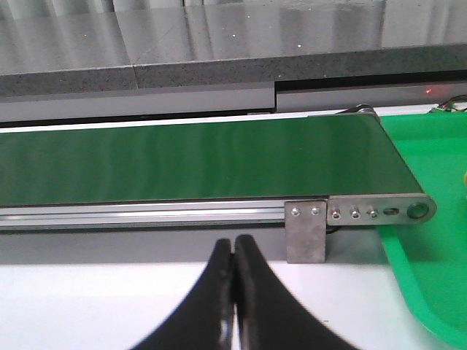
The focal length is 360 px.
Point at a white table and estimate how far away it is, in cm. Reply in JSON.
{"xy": [88, 307], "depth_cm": 31.2}
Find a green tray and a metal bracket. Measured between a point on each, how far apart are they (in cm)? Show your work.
Green tray: pixel (430, 270), depth ≈ 29.9 cm
Metal bracket: pixel (306, 232), depth ≈ 30.5 cm
Difference in the image plane ≈ 10.6 cm
Depth difference = 30.5 - 29.9 = 0.6 cm
Distance = √(difference in the image plane² + depth difference²) = √(10.6² + 0.6²) = 10.6 cm
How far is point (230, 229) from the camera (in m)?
0.379
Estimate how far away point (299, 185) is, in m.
0.306
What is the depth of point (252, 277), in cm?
8.7
